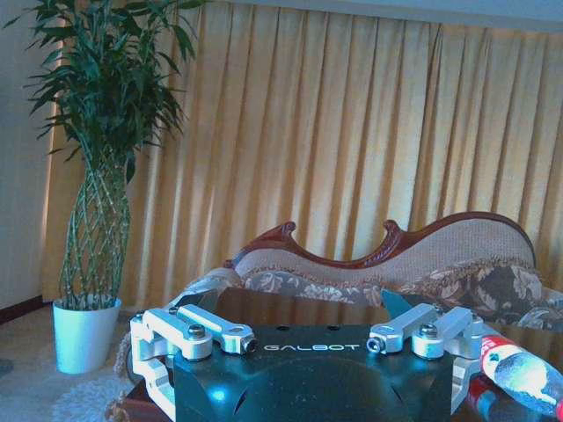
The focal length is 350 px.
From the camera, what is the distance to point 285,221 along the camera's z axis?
248.1 cm

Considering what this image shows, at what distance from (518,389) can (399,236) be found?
157.3cm

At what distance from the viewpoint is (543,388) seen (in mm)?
405

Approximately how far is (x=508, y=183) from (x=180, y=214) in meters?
2.365

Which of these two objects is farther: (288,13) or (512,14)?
(288,13)

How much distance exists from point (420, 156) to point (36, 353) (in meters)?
2.693

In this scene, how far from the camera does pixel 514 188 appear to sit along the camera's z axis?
2436 mm

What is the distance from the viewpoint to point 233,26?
2.457 metres

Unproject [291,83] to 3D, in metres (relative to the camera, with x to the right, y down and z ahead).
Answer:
(0.064, -0.935, 2.455)

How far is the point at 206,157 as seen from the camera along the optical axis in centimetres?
250.8

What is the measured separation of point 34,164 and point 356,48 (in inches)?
94.20

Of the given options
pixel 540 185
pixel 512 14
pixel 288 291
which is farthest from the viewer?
pixel 540 185

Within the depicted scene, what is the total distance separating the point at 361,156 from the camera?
2466 mm

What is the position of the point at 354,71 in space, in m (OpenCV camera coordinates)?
(0.510, -1.008, 2.430)

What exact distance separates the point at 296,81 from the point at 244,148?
0.600 metres

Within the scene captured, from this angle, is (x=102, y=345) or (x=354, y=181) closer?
(x=102, y=345)

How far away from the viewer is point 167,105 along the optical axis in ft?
6.758

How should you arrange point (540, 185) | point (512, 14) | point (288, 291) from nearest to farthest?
point (288, 291) → point (512, 14) → point (540, 185)

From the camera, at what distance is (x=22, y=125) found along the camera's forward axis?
225.1cm

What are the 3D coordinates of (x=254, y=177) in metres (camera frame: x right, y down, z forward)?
(-0.202, -0.269, 2.497)

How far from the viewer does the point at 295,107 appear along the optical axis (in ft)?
8.076

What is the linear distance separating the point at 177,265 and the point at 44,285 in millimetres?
1015
